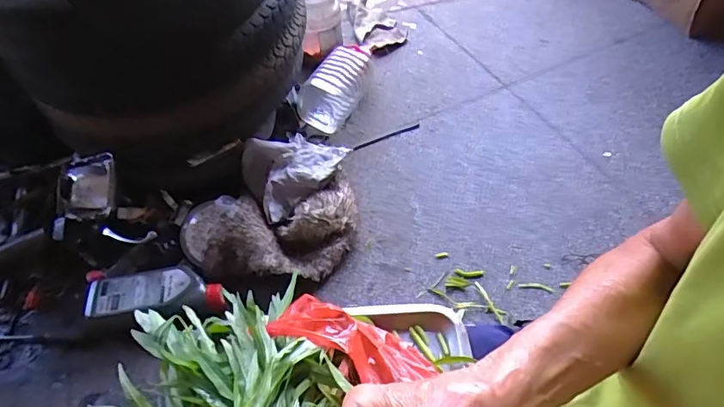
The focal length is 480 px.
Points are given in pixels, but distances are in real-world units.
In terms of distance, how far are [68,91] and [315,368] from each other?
64.0 centimetres

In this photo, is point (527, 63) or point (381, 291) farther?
point (527, 63)

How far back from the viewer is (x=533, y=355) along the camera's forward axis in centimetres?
27.2

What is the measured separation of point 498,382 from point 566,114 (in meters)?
1.032

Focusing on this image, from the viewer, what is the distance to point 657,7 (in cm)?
130.2

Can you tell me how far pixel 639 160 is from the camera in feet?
3.373

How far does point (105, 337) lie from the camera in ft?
2.864

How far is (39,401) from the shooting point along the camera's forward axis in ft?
2.626

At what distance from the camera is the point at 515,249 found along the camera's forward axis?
0.918 m

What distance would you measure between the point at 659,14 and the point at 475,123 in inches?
25.88

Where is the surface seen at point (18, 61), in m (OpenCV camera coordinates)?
(-0.535, -0.222, 0.748)

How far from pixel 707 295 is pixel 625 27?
130.3 centimetres

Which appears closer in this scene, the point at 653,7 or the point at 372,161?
the point at 372,161

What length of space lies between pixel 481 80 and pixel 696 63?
1.735 feet

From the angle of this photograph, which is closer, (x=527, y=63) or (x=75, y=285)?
(x=75, y=285)

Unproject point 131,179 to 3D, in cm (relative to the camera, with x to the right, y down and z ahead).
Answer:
(-43.8, -4.5, 91.2)

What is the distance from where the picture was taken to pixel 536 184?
1.019m

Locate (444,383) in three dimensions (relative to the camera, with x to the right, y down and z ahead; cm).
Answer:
(4.3, 9.4, 25.0)

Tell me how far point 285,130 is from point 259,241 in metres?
0.339

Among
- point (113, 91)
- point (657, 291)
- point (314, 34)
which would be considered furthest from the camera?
point (314, 34)

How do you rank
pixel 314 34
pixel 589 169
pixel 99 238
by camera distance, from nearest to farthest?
pixel 99 238 < pixel 589 169 < pixel 314 34

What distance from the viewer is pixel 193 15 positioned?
2.432 ft

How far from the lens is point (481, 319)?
837 millimetres
